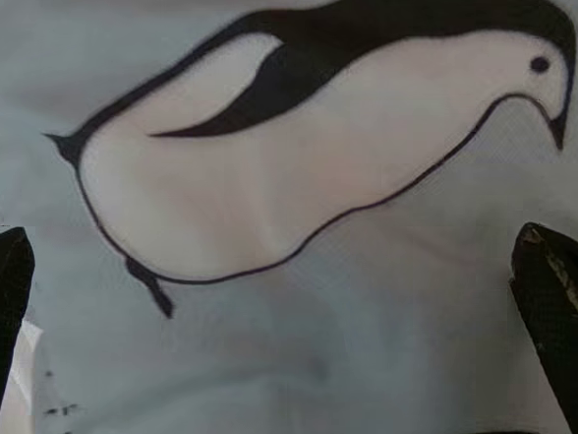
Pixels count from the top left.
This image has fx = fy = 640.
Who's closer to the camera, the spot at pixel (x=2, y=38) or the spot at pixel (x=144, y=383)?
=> spot at pixel (x=144, y=383)
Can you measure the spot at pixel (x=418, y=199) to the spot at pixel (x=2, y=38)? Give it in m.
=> 0.139
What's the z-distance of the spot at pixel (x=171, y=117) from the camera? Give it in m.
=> 0.171
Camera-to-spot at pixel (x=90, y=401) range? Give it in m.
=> 0.172
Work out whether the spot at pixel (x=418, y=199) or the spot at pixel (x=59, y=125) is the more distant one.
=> spot at pixel (x=59, y=125)
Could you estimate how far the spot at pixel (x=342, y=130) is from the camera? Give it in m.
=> 0.161
